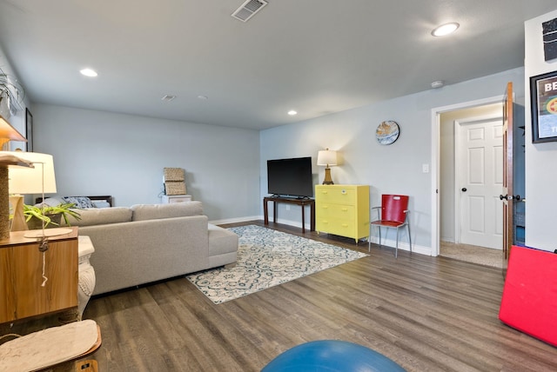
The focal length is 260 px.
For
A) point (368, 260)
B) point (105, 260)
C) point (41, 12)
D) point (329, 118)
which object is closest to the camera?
point (41, 12)

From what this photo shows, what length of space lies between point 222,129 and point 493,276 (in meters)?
5.66

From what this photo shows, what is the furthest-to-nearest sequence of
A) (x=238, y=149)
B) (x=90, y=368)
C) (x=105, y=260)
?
1. (x=238, y=149)
2. (x=105, y=260)
3. (x=90, y=368)

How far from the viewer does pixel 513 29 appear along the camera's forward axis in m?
2.16

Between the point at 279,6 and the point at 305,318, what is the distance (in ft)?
7.82

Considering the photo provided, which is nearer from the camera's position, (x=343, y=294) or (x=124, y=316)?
(x=124, y=316)

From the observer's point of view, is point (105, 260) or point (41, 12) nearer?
point (41, 12)

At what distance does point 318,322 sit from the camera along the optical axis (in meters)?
2.04

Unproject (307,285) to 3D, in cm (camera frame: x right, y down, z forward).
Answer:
(31, 105, 273)

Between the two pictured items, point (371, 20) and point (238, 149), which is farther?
point (238, 149)

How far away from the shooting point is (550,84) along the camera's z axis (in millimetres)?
1957

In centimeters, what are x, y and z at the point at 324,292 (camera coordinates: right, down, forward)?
(45, 105, 256)

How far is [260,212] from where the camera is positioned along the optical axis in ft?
23.2

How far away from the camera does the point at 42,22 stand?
203 centimetres

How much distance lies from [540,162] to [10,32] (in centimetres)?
444

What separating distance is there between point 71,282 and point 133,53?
2281mm

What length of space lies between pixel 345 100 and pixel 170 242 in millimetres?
3306

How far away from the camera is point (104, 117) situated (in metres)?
4.88

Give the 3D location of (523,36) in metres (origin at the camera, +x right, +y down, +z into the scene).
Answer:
(2.15, -1.31, 2.28)

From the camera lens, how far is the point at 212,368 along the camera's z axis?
156 centimetres

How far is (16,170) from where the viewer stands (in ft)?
4.91

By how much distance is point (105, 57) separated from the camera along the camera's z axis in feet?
8.64

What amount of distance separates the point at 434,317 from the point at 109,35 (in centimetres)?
358
